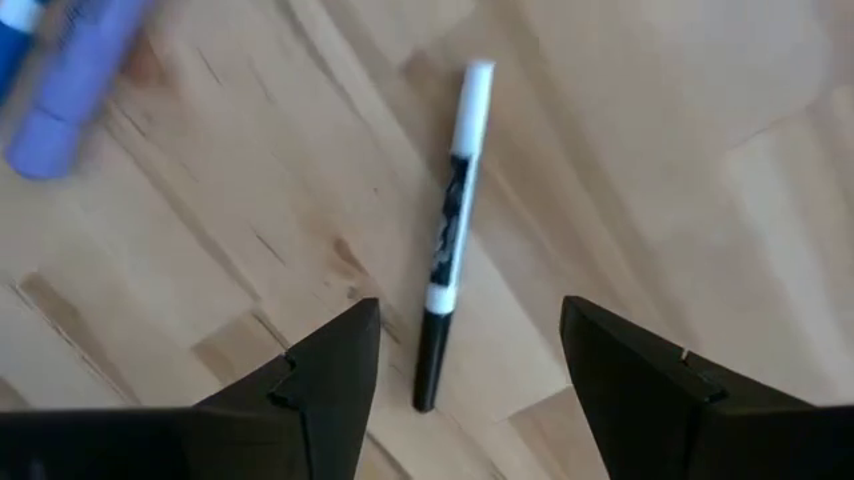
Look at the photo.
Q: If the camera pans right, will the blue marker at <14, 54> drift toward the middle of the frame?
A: no
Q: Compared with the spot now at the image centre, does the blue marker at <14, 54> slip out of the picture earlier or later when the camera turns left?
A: later
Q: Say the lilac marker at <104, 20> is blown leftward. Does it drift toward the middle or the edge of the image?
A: the edge
